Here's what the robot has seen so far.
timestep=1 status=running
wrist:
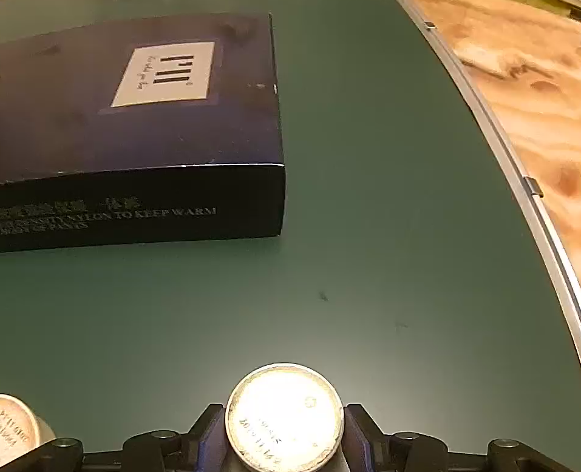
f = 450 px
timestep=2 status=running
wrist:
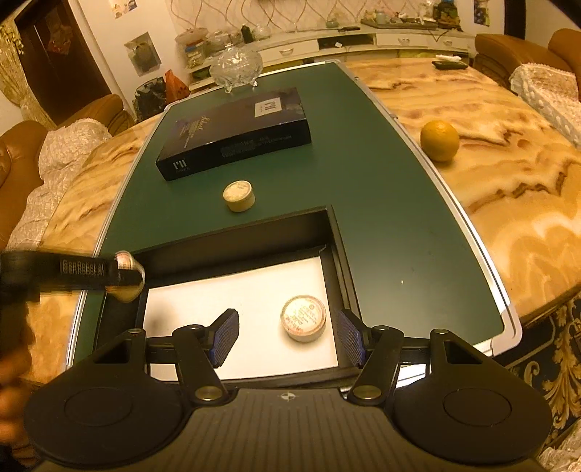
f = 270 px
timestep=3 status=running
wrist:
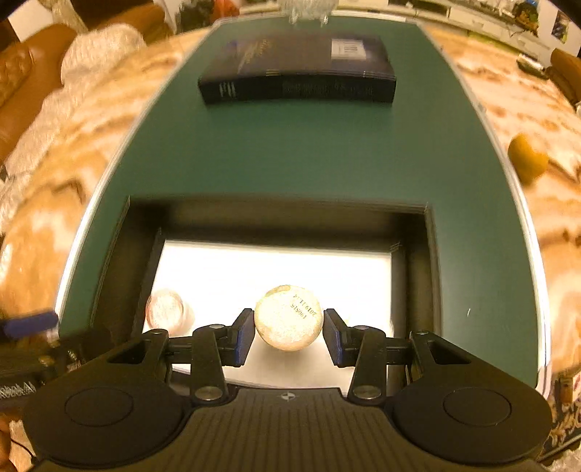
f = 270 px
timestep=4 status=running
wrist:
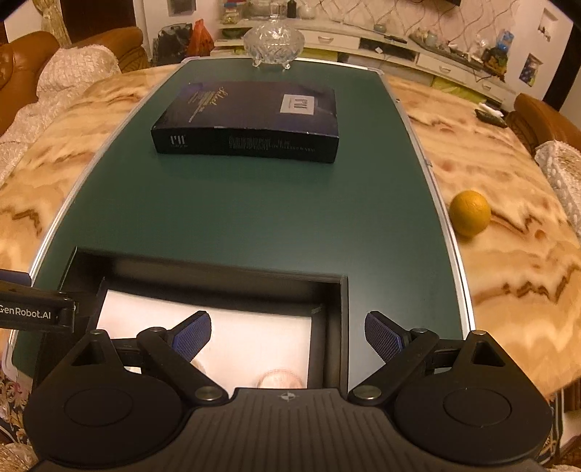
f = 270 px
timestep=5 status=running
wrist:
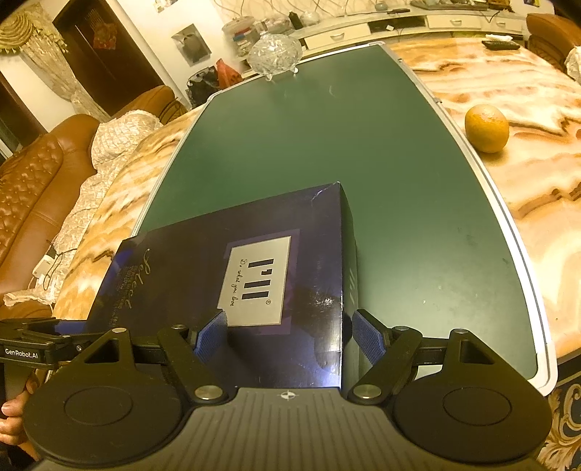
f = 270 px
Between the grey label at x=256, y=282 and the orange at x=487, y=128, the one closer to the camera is the grey label.
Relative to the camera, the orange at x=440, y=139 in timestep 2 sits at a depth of 32 cm.
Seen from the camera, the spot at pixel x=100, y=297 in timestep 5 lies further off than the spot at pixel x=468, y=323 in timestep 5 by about 3 cm.
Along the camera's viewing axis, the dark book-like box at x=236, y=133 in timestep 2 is 40 cm out.
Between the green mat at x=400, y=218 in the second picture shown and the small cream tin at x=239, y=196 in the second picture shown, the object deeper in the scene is the small cream tin.
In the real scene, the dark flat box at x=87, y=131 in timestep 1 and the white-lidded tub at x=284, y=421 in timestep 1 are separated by 16 cm, point to point.
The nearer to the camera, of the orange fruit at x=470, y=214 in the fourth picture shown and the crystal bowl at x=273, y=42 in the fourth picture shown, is the orange fruit.
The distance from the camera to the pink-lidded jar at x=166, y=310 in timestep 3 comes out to 20 cm.
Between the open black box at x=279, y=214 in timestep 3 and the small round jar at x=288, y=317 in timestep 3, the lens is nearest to the small round jar.
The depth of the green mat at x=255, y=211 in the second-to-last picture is 31 cm.
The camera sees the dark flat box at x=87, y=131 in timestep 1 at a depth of 20 cm.
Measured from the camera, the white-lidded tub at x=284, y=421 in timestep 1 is 14 cm away.
